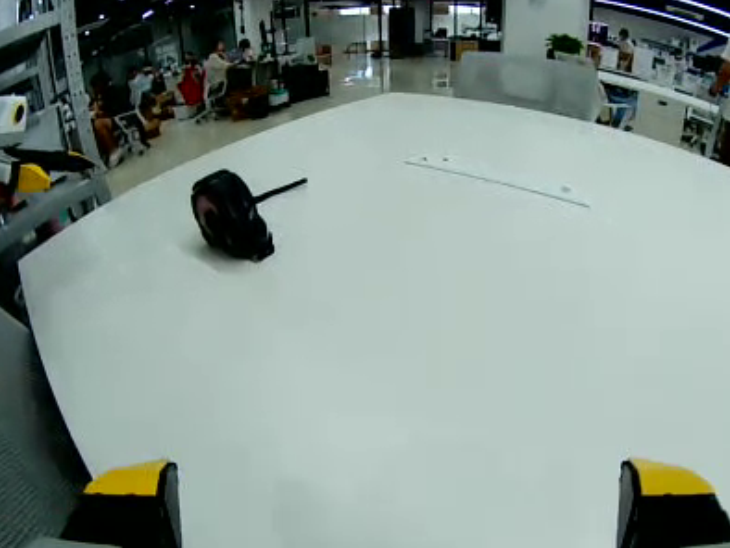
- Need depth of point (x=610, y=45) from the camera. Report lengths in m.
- 4.46 m
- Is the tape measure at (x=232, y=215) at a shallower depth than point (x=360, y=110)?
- yes
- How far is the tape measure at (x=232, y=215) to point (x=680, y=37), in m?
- 7.25 m
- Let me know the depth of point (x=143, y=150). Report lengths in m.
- 3.85 m
